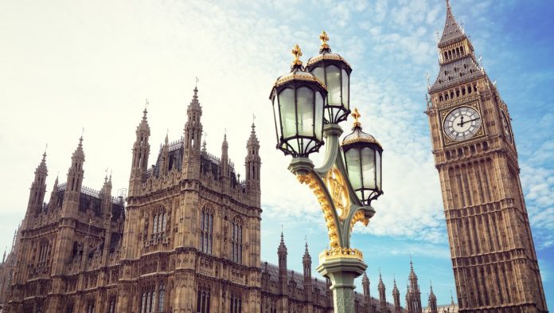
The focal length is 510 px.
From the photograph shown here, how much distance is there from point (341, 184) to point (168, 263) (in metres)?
29.8

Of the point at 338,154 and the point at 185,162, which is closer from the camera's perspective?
the point at 338,154

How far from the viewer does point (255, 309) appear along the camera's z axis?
130 feet

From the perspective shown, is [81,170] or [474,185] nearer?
[81,170]

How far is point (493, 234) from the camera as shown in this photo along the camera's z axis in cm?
6506

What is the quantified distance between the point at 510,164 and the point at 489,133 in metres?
5.47

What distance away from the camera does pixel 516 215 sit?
64312 mm

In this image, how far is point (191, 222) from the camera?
36531 mm

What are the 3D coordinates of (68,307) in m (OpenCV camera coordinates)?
(-17.44, 12.62, 42.88)

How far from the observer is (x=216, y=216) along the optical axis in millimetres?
39438

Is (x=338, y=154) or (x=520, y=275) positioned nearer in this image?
(x=338, y=154)

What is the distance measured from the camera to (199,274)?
3612 centimetres

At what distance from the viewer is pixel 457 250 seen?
6662cm

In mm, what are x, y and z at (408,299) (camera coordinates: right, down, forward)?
(16892, 18270, 65875)

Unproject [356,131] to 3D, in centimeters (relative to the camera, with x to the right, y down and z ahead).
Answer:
(152, -49, 987)

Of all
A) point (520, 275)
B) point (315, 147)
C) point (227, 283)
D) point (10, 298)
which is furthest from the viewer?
point (520, 275)

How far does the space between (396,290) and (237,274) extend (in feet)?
109

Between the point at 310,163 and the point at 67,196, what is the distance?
4388cm

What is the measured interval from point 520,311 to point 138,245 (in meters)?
45.7

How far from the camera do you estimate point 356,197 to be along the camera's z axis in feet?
29.1

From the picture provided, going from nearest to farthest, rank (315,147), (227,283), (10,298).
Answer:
(315,147), (227,283), (10,298)

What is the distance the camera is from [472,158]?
226ft

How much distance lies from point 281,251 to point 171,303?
1408 centimetres
